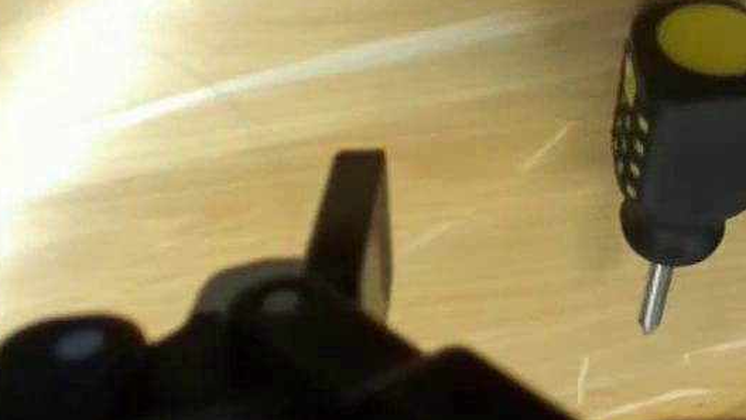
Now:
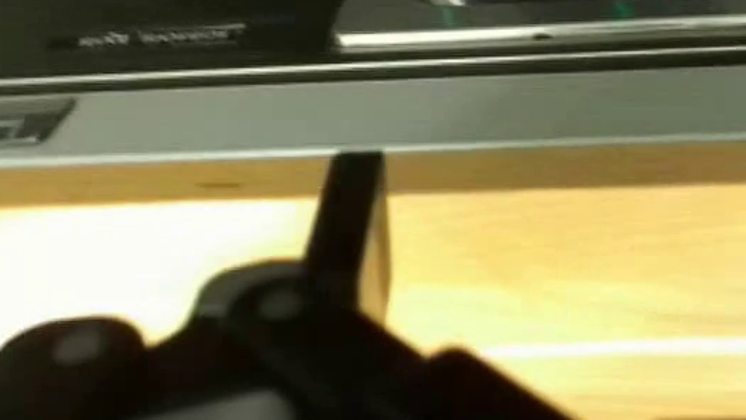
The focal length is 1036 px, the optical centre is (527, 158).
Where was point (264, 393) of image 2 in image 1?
on the gripper
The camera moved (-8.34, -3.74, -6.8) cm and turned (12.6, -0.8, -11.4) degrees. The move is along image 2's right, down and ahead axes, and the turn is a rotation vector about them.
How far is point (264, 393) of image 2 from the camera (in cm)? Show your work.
Match in image 1: it moves with the camera, so can't triangulate
Depth ≈ 10.2 cm
